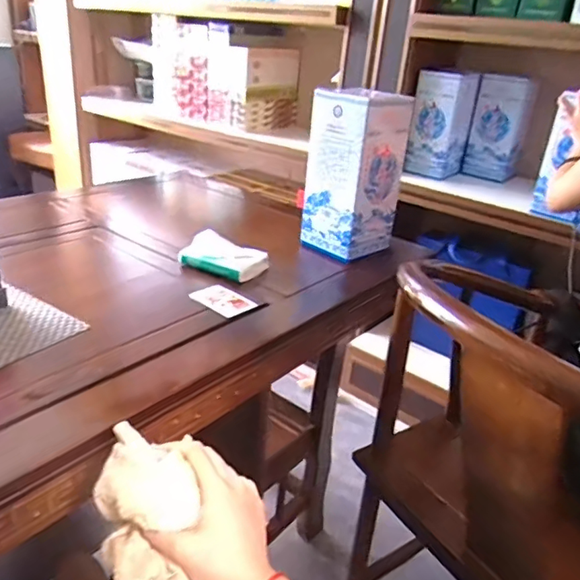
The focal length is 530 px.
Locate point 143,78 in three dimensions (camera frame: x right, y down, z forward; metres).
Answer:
(-0.673, -0.973, 2.417)

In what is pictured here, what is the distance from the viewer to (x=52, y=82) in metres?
2.436

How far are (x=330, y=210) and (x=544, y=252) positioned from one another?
0.663 metres

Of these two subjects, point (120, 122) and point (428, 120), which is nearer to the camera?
point (428, 120)

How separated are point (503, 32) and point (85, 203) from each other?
1.958m

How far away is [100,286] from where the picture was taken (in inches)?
103.47

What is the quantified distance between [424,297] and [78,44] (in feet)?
7.640

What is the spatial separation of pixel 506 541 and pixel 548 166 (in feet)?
2.925

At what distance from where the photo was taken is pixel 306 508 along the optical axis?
118.1 cm

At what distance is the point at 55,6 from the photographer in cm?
223.1

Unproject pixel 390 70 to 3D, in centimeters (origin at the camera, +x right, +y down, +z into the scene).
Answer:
(28.6, -62.3, 149.7)

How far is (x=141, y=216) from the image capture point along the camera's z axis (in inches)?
97.81

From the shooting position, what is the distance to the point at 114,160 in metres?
2.489

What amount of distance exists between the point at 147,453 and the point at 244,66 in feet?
5.506

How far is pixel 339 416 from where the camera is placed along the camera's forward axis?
1.650 meters

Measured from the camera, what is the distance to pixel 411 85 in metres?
1.508

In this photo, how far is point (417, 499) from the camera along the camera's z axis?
809mm

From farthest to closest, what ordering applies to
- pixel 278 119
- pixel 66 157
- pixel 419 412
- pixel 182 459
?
pixel 66 157
pixel 278 119
pixel 419 412
pixel 182 459

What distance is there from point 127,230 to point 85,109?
577 millimetres

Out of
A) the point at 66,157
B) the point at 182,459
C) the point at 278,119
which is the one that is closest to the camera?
the point at 182,459

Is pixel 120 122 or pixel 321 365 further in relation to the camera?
pixel 120 122

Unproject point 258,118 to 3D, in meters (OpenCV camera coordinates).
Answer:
(-0.117, -0.625, 1.920)

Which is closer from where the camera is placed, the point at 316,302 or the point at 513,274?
the point at 316,302
